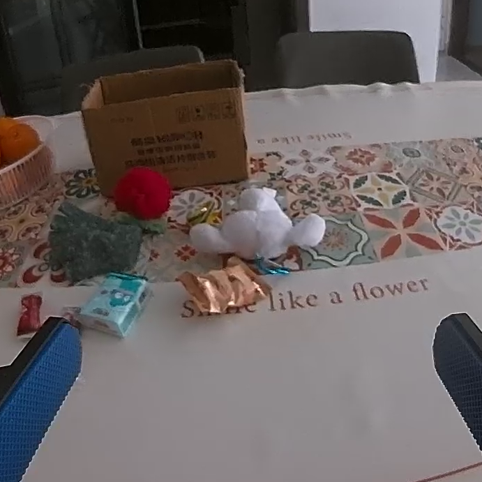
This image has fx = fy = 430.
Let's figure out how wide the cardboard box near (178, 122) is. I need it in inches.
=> 8.9 in or so.
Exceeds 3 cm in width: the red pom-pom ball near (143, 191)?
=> yes
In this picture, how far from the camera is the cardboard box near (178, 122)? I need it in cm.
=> The depth is 58.2 cm.
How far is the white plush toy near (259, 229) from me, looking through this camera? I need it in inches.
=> 19.0 in.
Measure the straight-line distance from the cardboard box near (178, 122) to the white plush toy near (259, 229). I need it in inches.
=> That's roughly 8.0 in.
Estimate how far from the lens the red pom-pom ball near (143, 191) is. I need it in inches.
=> 21.4 in from the camera.
